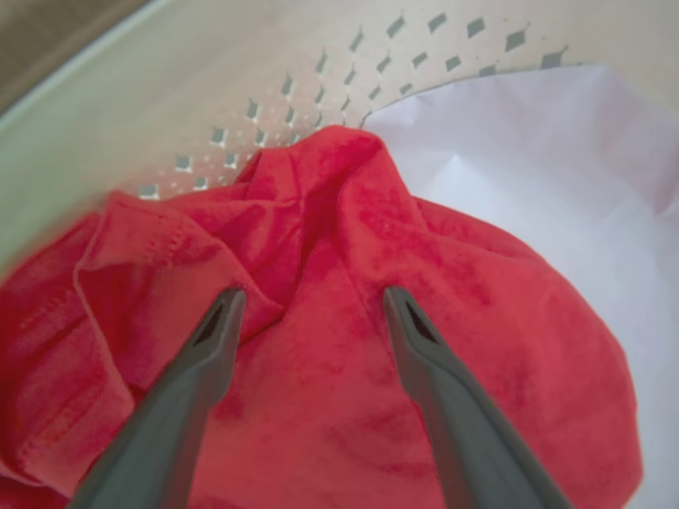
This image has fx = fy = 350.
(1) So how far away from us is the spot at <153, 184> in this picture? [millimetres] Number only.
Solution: 100
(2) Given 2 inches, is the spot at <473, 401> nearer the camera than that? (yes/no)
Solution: No.
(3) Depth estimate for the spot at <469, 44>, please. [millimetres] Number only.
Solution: 112
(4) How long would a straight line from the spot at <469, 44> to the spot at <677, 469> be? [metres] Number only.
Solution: 0.161
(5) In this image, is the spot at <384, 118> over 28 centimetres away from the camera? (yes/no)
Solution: No.
